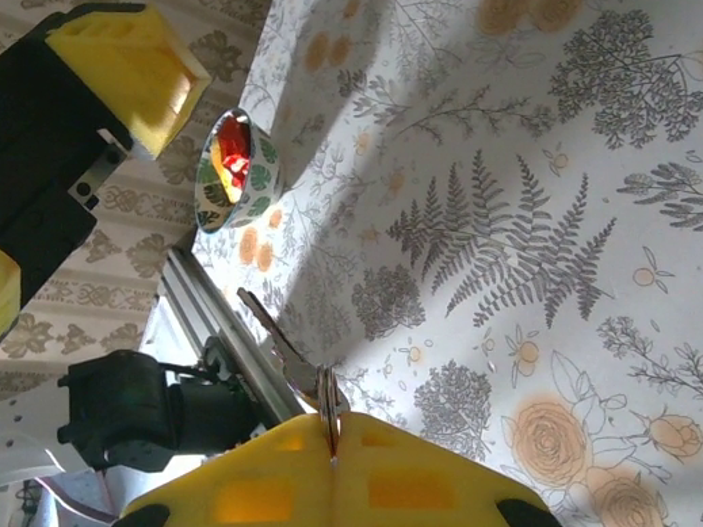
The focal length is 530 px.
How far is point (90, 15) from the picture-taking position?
179 millimetres

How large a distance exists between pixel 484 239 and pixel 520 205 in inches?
1.15

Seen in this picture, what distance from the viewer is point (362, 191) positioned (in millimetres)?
407

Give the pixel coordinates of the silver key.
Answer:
(283, 346)

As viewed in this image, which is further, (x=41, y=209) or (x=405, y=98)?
(x=405, y=98)

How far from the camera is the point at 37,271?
0.193 meters

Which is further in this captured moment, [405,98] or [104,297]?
[104,297]

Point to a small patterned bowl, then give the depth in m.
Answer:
(237, 168), 0.459 m

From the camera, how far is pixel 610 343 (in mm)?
246

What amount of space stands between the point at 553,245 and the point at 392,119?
0.552 feet

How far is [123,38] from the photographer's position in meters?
0.164

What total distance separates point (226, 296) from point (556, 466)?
39.0 cm

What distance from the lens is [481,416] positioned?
0.295 meters

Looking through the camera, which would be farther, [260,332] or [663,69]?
[260,332]

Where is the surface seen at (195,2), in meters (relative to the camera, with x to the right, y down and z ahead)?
(-0.191, -0.321, 0.623)

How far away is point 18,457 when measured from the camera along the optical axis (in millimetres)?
374

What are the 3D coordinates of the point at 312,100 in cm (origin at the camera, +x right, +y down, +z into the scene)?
(-3.7, -15.2, 48.7)

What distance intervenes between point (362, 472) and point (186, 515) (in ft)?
0.076

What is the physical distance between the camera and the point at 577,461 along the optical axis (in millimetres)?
251
